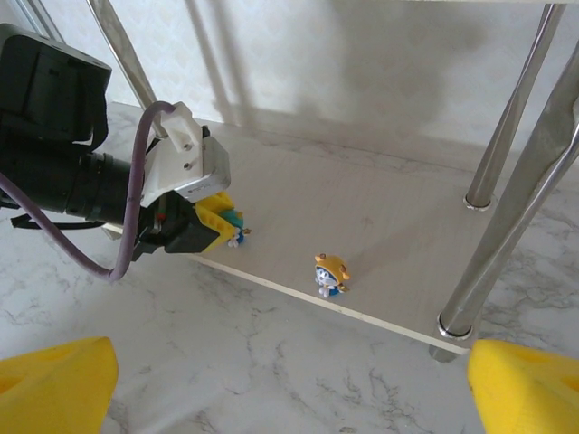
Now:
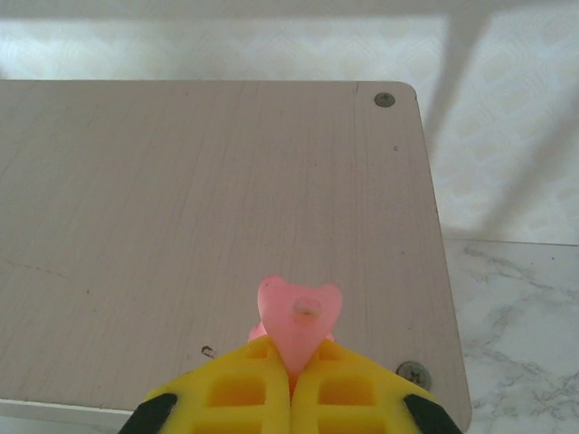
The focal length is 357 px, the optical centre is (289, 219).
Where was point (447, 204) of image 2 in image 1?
out of view
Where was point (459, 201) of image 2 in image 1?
out of view
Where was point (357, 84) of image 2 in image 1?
out of view
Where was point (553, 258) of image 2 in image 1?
out of view
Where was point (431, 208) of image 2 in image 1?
out of view
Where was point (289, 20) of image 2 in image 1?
out of view
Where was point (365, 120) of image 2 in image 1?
out of view
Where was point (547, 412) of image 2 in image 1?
out of view
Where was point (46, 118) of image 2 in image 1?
out of view
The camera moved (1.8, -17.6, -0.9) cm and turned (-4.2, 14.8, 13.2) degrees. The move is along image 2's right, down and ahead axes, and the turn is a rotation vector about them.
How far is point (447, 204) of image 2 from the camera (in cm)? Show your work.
Match in image 1: out of view, so can't triangulate
Depth ~ 48.6 cm
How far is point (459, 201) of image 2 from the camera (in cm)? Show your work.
Match in image 1: out of view, so can't triangulate
Depth ~ 47.6 cm
